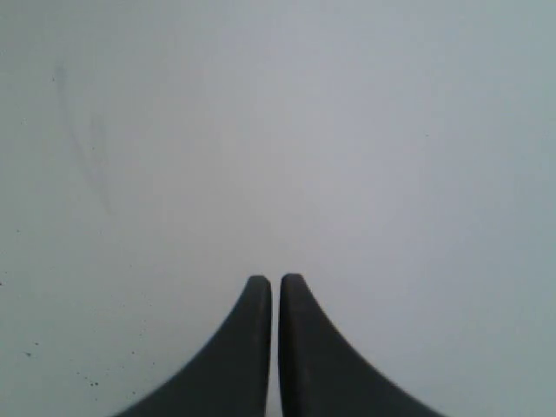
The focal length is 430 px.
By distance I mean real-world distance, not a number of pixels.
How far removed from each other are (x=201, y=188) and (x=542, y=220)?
554mm

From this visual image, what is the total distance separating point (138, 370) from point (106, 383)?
70mm

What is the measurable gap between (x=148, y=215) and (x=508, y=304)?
2.004 feet

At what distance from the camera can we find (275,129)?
0.722 meters

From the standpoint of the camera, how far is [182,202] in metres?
0.750

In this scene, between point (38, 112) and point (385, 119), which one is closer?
point (385, 119)

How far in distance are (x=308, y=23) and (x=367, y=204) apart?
316mm

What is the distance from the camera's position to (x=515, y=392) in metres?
0.673

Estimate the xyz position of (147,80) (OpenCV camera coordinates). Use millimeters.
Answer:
(-223, -192, 745)

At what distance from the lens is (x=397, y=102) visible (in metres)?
0.703

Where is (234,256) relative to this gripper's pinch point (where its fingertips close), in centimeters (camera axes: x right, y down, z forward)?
(-7.0, 8.2, 61.8)

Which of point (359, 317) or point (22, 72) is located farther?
point (22, 72)

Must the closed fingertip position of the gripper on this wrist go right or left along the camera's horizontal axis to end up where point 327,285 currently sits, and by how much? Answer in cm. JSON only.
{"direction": "right", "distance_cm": 8.6}

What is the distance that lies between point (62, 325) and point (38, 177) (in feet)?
0.902

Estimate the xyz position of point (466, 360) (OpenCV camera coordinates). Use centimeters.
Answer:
(30.0, 26.7, 68.2)

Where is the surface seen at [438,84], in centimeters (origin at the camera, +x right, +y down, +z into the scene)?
(26.1, -17.1, 69.3)

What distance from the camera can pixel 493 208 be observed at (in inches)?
27.04

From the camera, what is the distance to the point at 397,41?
70.0 centimetres

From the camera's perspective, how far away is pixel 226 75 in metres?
0.730

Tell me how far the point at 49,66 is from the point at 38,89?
44 mm

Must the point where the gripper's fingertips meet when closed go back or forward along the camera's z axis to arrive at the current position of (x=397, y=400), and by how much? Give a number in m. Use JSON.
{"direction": "back", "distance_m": 0.057}

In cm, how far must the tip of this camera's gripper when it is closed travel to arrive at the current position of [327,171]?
60.4

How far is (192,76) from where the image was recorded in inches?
28.97

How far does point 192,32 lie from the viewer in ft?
2.409

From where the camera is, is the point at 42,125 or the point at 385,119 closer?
the point at 385,119
